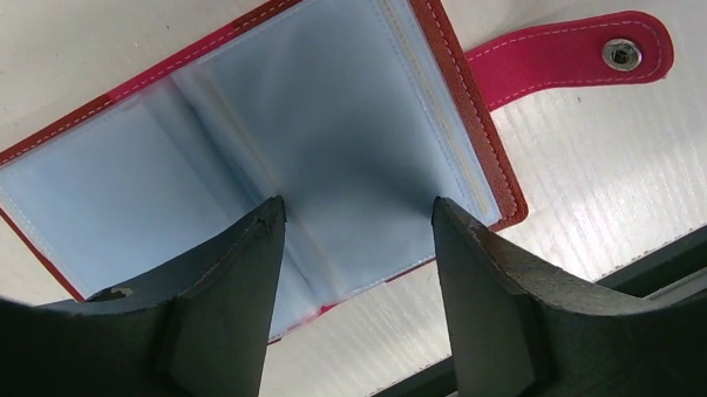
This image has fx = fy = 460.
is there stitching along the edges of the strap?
yes, there is
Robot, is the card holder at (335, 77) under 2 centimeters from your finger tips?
Nope
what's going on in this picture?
a red and brown stitched holder with clear plastic sleeves lies open on a pale surface, with two dark gripper fingers in front of it.
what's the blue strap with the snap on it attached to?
the strap is actually pinkish red, and it's attached to the open holder with clear plastic sleeves.
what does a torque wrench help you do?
it lets you tighten a bolt or nut to a specific torque.
